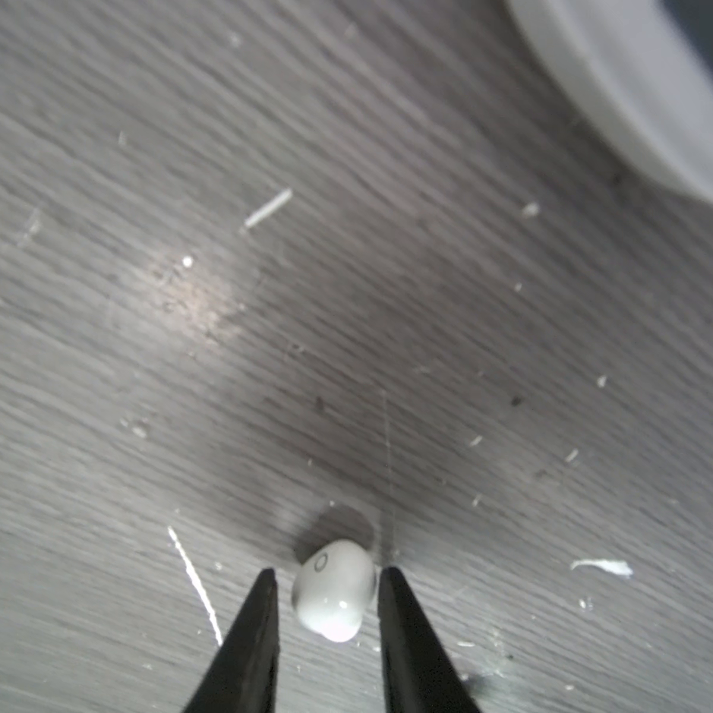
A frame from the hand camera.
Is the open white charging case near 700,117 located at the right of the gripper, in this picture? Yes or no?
yes
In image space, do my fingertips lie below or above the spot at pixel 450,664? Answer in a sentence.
In the photo, the fingertips are above the spot at pixel 450,664.
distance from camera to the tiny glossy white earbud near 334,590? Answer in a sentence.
I'd say 9.1 centimetres.
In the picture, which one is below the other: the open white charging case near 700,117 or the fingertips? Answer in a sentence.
The fingertips appear below the open white charging case near 700,117 in the picture.
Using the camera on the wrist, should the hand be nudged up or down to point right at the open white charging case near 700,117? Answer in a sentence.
That's a move up.
